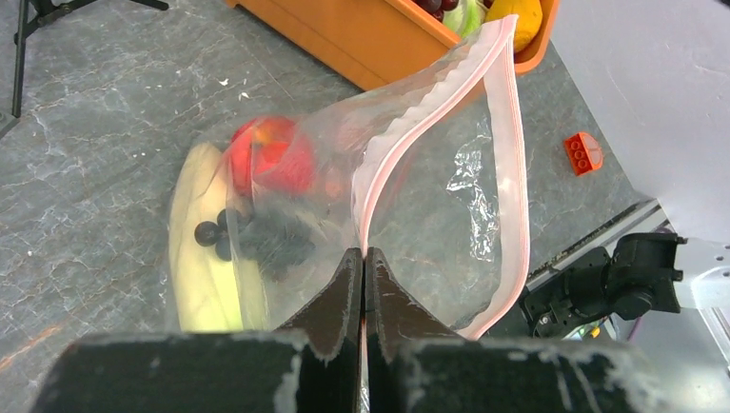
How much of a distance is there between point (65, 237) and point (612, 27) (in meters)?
0.824

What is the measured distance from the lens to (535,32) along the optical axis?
0.435 metres

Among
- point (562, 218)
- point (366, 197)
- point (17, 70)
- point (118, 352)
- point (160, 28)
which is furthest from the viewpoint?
point (562, 218)

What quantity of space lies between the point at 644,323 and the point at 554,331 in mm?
199

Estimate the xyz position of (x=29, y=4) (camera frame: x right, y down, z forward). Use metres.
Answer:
(-0.308, -0.186, 0.379)

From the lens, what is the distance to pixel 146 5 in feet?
1.410

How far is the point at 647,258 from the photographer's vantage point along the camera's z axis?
0.448 metres

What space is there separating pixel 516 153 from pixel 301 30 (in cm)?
34.2

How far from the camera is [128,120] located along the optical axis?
395mm

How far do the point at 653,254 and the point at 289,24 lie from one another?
476 mm

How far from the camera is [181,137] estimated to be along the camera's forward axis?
0.411 metres

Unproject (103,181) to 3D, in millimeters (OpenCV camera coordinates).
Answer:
(-235, -23, 370)

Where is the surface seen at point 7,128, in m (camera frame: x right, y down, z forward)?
(-0.303, -0.066, 0.348)

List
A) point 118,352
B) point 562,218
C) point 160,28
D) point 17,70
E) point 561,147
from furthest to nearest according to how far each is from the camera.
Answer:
point 561,147, point 562,218, point 160,28, point 17,70, point 118,352

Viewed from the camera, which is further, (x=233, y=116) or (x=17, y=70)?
(x=233, y=116)

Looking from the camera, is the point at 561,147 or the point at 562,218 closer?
the point at 562,218

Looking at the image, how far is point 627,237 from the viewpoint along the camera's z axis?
19.19 inches

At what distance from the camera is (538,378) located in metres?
0.031

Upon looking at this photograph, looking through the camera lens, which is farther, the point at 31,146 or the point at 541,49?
the point at 541,49

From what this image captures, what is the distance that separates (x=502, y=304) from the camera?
197mm

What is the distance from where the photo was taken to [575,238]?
1.991 feet

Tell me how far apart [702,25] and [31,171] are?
2.796ft

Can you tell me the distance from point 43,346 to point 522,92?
678mm
